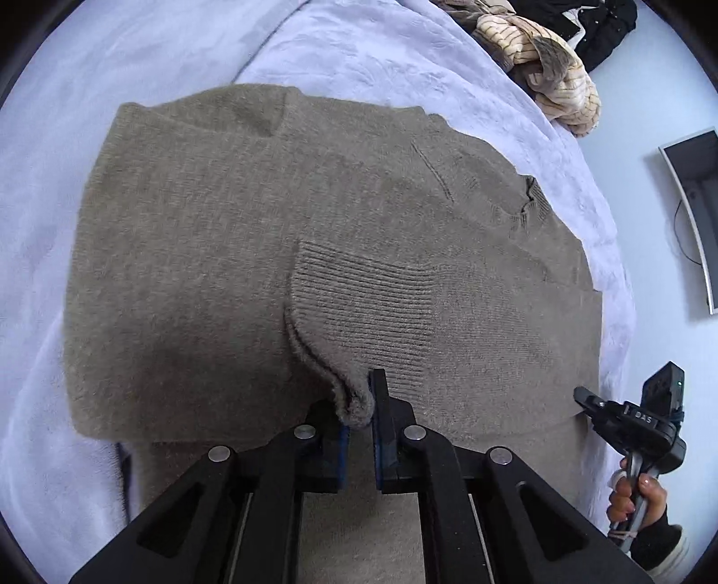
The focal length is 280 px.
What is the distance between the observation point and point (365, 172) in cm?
13.6

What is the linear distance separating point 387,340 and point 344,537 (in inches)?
4.21

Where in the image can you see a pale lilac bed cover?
(359, 45)

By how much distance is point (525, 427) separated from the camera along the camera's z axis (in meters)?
0.176

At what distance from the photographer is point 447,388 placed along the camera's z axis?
0.145 m

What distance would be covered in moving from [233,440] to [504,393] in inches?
6.55

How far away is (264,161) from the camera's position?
0.115 m

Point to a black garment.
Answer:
[597, 22]

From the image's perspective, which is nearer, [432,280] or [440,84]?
[432,280]

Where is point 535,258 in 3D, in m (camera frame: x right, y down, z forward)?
(0.154, -0.041, 0.208)

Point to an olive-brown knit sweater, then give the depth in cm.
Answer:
(224,224), 10.3 cm

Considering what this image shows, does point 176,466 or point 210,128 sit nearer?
point 176,466

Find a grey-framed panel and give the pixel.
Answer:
(691, 210)

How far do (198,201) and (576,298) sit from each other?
345mm

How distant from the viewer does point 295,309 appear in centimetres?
11.2

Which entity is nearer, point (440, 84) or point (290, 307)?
point (290, 307)

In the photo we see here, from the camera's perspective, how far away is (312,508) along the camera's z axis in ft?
0.338

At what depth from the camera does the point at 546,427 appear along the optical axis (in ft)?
0.629

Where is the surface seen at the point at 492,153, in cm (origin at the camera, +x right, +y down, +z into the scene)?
(11.3, -12.9, 19.2)

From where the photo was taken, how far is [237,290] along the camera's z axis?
0.103 meters

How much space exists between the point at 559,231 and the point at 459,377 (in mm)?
216
